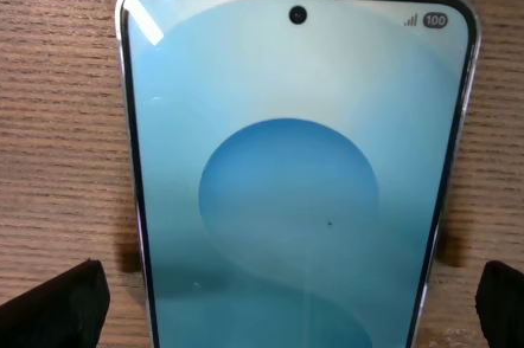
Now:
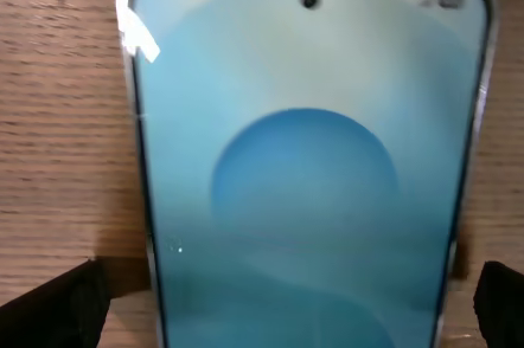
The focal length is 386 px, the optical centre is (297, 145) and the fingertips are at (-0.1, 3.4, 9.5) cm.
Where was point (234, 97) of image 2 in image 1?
[221, 107]
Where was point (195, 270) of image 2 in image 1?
[183, 263]
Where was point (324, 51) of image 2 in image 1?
[310, 65]
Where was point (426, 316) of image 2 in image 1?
[405, 316]
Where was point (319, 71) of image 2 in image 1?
[304, 84]
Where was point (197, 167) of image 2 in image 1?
[185, 169]
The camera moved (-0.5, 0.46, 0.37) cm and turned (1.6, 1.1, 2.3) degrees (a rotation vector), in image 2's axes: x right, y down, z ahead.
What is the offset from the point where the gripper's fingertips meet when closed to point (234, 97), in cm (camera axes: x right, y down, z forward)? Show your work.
In image 1: (221, 107)
Lens distortion: small
Without the rotation = (221, 107) rotated by (-1.6, -1.1, -2.3) degrees = (212, 121)
Disparity in y = 121 − 97 = 24 px
Pixels from centre = 121 − 145 = -24 px
Depth = (focal length × move down − pixels from centre × move ahead) / disparity = (386 × 0.46 − (-24) × 0.37) / 24 = (177.56 − (-8.88)) / 24 = 186.44 / 24 = 7.8 cm
Right of the camera = (x − centre x) × depth / focal length = (234 − 297) × 7.8 / 386 = -1.3 cm
Down from the camera = (y − centre y) × depth / focal length = (97 − 145) × 7.8 / 386 = -1.0 cm
From the fingertips = (right, down, depth) − fingertips = (-1.3, -1.0, 7.8) − (-0.1, 3.4, 9.5) = (-1.2, -4.4, -1.7) cm
Is that point where the fingertips would close? no
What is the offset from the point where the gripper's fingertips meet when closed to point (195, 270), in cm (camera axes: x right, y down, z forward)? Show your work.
In image 1: (183, 263)
Lens distortion: small
Without the rotation = (183, 263) rotated by (-1.6, -1.1, -2.3) degrees = (179, 280)
Disparity in x = 179 − 195 = -16 px
Pixels from centre = 179 − 297 = -118 px
Depth = (focal length × move right − pixels from centre × move ahead) / disparity = (386 × (-0.5) − (-118) × 0.37) / (-16) = (-193 − (-43.66)) / (-16) = -149.34 / (-16) = 9.3 cm
Right of the camera = (x − centre x) × depth / focal length = (195 − 297) × 9.3 / 386 = -2.5 cm
Down from the camera = (y − centre y) × depth / focal length = (270 − 145) × 9.3 / 386 = 3.0 cm
From the fingertips = (right, down, depth) − fingertips = (-2.5, 3.0, 9.3) − (-0.1, 3.4, 9.5) = (-2.4, -0.4, -0.2) cm
Is that point where the fingertips would close? maybe
